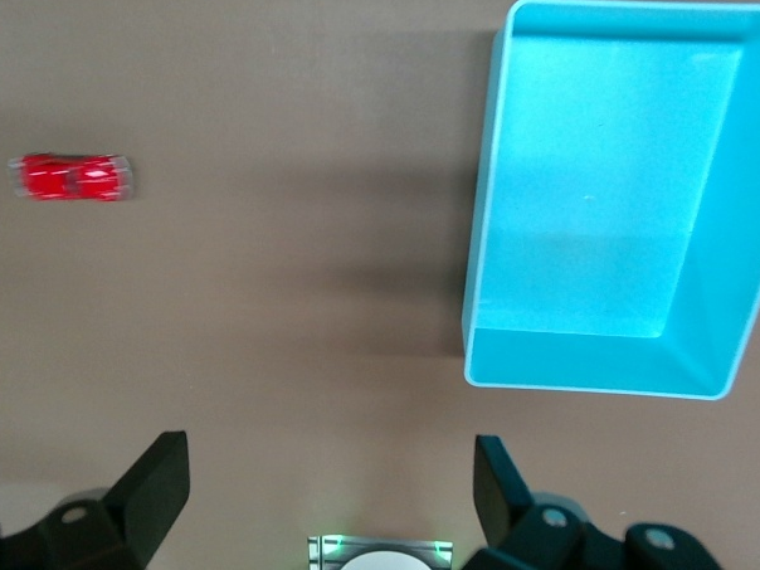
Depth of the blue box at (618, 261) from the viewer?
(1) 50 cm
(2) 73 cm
(1)
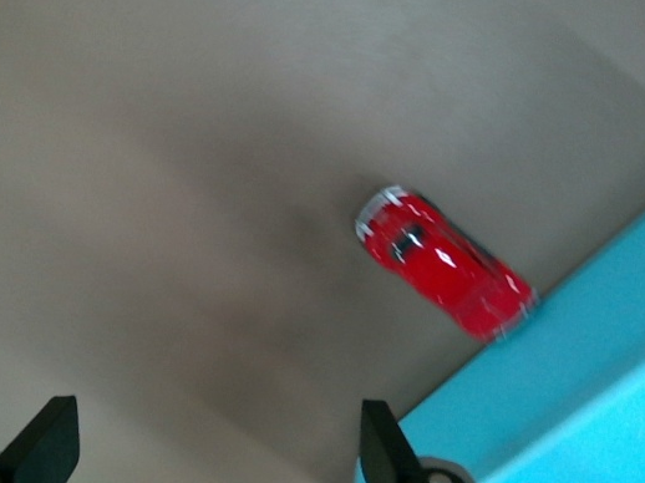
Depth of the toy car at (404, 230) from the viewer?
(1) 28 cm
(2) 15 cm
(1)
